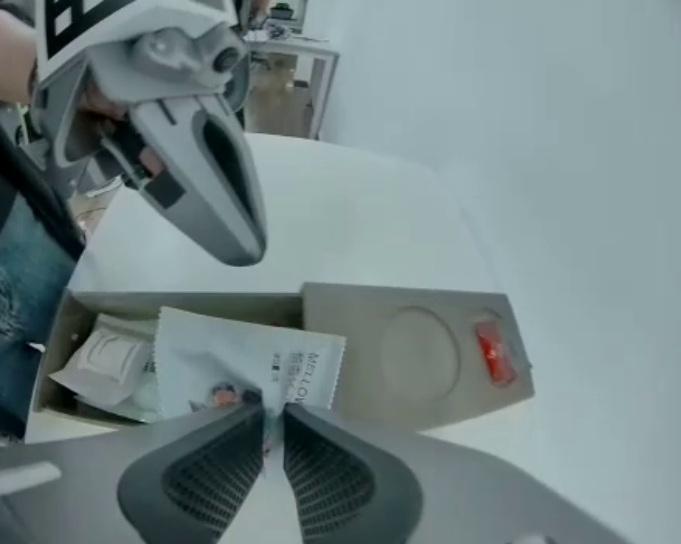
the depth at the spot at column 404, row 237? Reply in plain English.
=> It's 35.8cm away.
the depth at the packet at pixel column 252, row 355? Reply in plain English.
=> It's 11.7cm away.
the depth at the spot at column 269, row 392? Reply in plain English.
=> It's 10.9cm away.
the depth at the box at pixel column 188, row 302? Reply in plain English.
=> It's 16.7cm away.
the depth at the spot at column 270, row 278? Reply in plain English.
=> It's 25.3cm away.
the depth at the spot at column 225, row 253? Reply in plain English.
=> It's 12.1cm away.
In this image, is the spot at column 87, row 347 over 6.6cm away from the camera? Write 1 for yes and 0 for no.
=> 1
